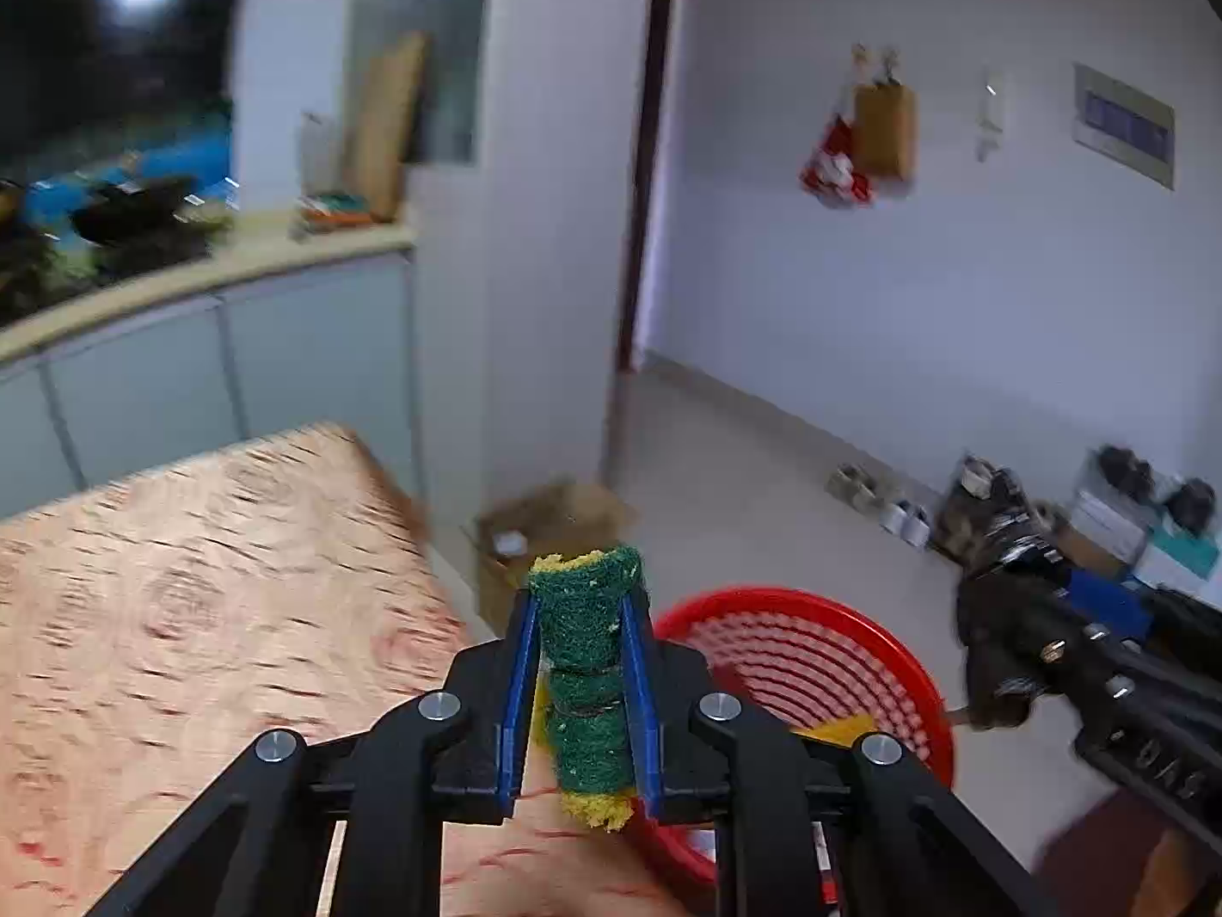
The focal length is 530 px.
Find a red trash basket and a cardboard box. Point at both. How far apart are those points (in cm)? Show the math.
Red trash basket: pixel (813, 661), depth: about 32.6 cm
Cardboard box: pixel (568, 517), depth: about 108.9 cm
Difference in the image plane: about 18.4 cm
Depth difference = 108.9 - 32.6 = 76.3 cm
Straight-line distance = sqrt(difference in the image plane^2 + depth difference^2) = sqrt(18.4^2 + 76.3^2) = 78.5 cm
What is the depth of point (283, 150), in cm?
105.0
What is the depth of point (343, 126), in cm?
108.3
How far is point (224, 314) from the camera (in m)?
0.74
